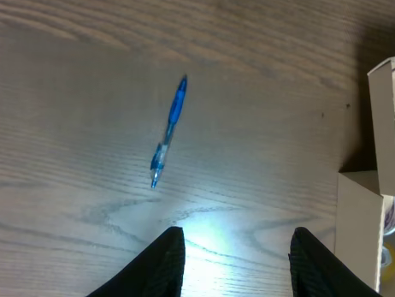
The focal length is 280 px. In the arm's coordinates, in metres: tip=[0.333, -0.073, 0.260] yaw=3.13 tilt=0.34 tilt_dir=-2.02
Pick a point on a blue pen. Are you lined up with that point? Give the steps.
Blue pen: pixel (170, 135)
Going straight down, the gripper lands at: (202, 138)
Gap right in the picture ~ -0.041 m
Gap up in the picture ~ 0.005 m
Picture right, in the arm's axes = (cos(yaw), sin(yaw)) = (cos(3.13), sin(3.13)) = (-1.000, 0.012)
Picture up, in the arm's axes = (-sin(yaw), cos(yaw)) = (-0.012, -1.000)
Move = gap right * picture right + gap up * picture up = -0.041 * (-1.000, 0.012) + 0.005 * (-0.012, -1.000) = (0.041, -0.005) m
Target = tip + move = (0.333, -0.073) + (0.041, -0.005) = (0.374, -0.078) m
Length of the move = sqrt(0.041**2 + (-0.005)**2) = 0.041 m
Lined up (within 0.02 m)? 0.041 >= 0.02, so no
